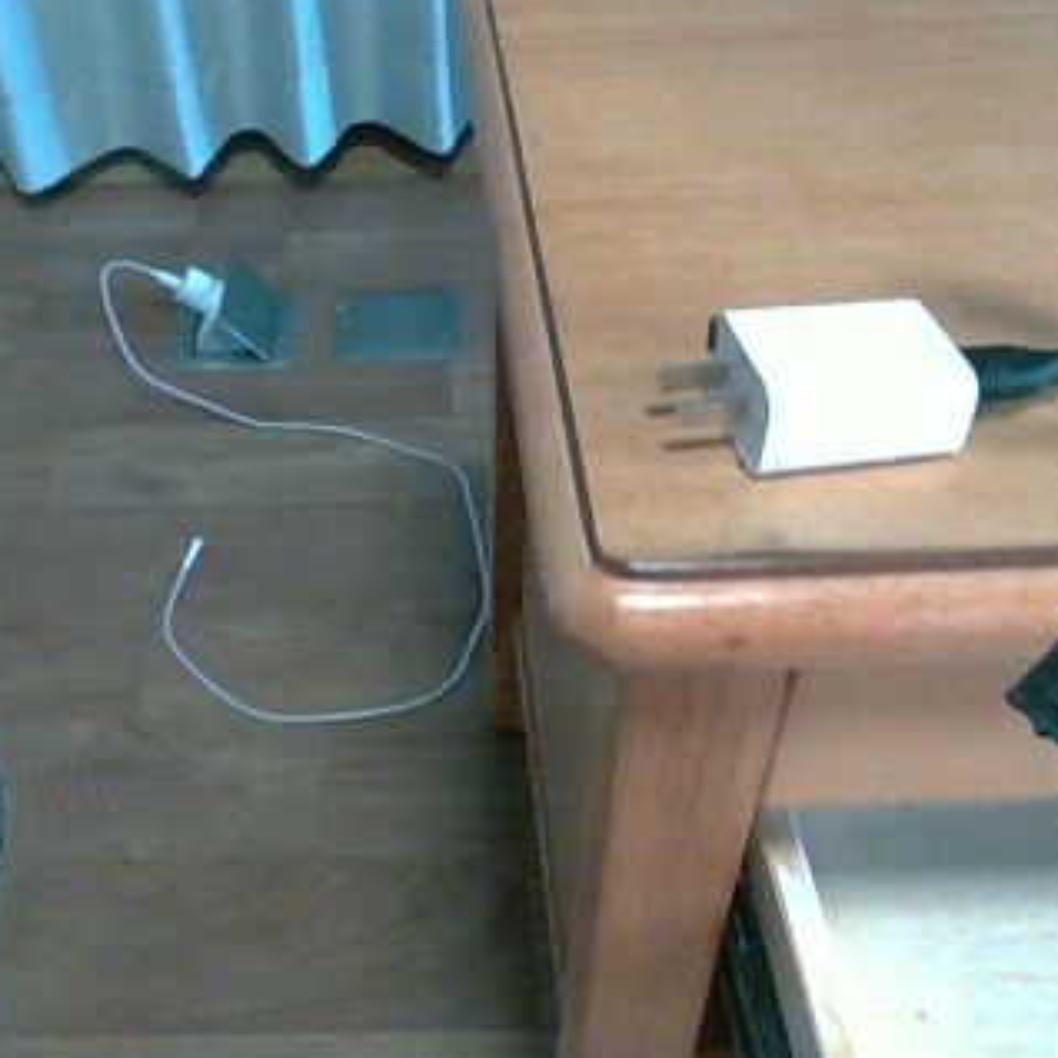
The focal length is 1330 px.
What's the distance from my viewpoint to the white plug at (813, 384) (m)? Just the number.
0.280
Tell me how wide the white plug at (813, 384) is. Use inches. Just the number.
1.5
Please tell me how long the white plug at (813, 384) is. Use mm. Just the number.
57
